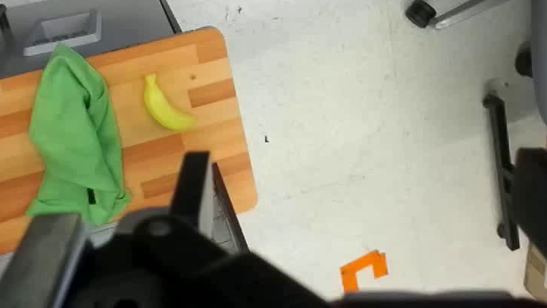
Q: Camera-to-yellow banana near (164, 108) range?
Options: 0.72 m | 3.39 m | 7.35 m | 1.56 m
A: 0.72 m
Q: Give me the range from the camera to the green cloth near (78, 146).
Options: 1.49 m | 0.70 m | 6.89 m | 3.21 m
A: 0.70 m
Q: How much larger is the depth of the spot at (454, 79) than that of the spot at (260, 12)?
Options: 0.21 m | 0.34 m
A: 0.21 m
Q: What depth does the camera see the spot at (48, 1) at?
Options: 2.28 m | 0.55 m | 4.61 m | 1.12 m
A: 1.12 m
